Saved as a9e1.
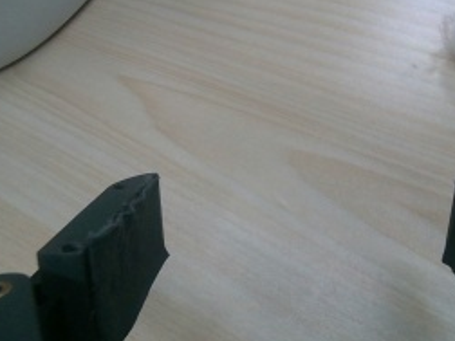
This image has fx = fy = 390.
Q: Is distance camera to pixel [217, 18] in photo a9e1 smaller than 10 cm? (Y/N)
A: N
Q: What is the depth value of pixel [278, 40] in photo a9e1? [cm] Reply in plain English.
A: Pixel [278, 40] in photo a9e1 sits about 18.1 cm away.
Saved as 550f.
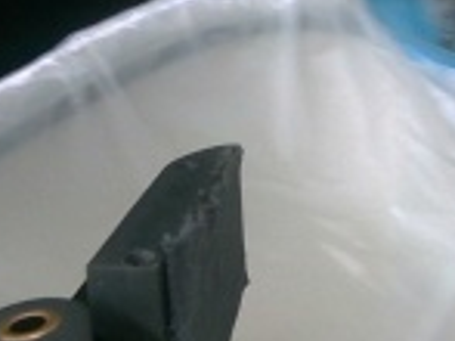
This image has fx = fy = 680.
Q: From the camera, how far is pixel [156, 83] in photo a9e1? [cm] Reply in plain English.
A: Close to 17.7 cm.
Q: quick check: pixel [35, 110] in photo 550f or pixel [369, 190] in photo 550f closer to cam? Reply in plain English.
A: Pixel [35, 110] in photo 550f is closer.
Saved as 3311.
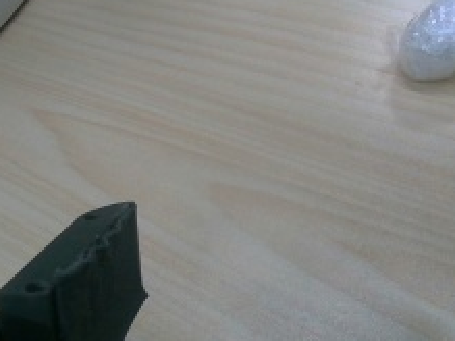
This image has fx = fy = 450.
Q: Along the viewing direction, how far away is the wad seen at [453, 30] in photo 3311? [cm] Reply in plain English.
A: The camera is 15.8 cm from the wad seen at [453, 30] in photo 3311.
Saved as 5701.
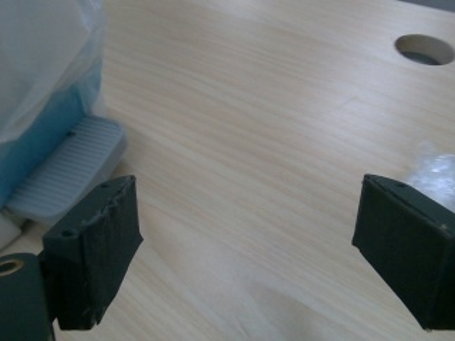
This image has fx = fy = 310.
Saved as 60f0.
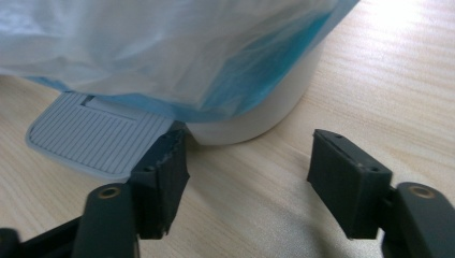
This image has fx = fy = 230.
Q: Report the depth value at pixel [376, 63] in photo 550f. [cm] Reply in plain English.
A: 23.7 cm, roughly.
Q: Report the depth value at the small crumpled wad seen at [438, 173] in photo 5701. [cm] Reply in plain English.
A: Roughly 16.8 cm.
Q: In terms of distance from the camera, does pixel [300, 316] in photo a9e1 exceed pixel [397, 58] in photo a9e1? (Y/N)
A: N
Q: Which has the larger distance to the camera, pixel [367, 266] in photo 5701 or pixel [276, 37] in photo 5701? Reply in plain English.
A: pixel [276, 37] in photo 5701
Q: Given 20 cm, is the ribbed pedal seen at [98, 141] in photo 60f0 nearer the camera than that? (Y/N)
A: Y
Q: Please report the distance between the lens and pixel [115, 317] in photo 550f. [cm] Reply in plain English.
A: Roughly 7.2 cm from the viewpoint.
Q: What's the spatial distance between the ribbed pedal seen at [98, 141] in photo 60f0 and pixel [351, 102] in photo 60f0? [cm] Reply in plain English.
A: 13.1 cm
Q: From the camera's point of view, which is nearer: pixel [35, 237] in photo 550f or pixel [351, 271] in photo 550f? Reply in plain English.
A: Pixel [35, 237] in photo 550f is in front.
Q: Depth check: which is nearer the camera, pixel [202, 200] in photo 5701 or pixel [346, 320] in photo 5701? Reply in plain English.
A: Pixel [346, 320] in photo 5701, it seems.
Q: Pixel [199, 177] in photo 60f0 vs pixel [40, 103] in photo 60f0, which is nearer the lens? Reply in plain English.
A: Going with pixel [199, 177] in photo 60f0.
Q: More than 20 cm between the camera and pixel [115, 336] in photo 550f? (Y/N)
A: N
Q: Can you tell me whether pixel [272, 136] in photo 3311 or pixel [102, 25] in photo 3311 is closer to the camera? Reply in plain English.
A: Looks like pixel [272, 136] in photo 3311.
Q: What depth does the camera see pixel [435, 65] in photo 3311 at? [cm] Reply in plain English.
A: Approximately 16.1 cm.
